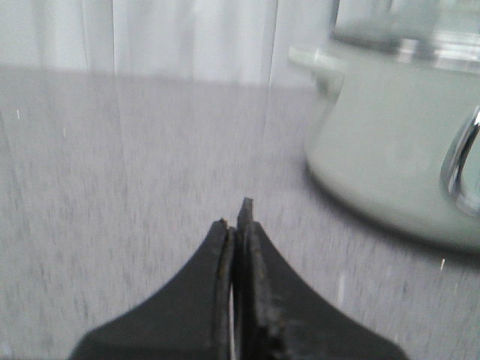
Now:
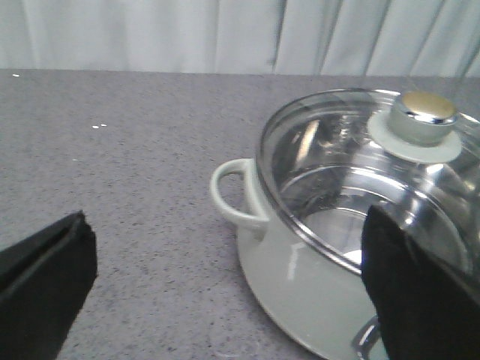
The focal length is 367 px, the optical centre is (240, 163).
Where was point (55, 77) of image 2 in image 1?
[130, 80]
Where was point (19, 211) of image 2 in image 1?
[98, 137]
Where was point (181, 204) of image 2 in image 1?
[245, 144]
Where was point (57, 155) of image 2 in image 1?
[131, 114]
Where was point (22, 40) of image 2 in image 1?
[108, 47]
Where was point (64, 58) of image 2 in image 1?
[139, 67]
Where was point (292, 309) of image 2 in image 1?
[370, 158]
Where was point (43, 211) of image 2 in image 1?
[119, 139]
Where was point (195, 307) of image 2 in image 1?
[263, 197]
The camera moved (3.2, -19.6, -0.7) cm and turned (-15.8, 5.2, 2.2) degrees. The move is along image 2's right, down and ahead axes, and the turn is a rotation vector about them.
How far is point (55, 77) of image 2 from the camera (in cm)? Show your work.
Same point in image 1: (130, 80)
Lens distortion: small
Without the rotation = (130, 80) rotated by (15.8, -5.2, -2.2) degrees = (72, -36)
Shift in y = -36 - 77 = -113 px
Pixels from centre = -36 - 163 = -199 px
Depth = (focal length × move down - pixels from centre × move ahead) / shift = (367 × (-19.6) - (-199) × (-0.7)) / (-113) = (-7193.2 - 139.3) / (-113) = -7332.5 / (-113) = 64.9 cm
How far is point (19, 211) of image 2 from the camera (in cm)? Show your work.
Same point in image 1: (98, 137)
Lens distortion: small
Without the rotation = (98, 137) rotated by (15.8, -5.2, -2.2) degrees = (45, 34)
Shift in y = 34 - 211 = -177 px
Pixels from centre = 34 - 163 = -129 px
Depth = (focal length × move down - pixels from centre × move ahead) / shift = (367 × (-19.6) - (-129) × (-0.7)) / (-177) = (-7193.2 - 90.3) / (-177) = -7283.5 / (-177) = 41.1 cm
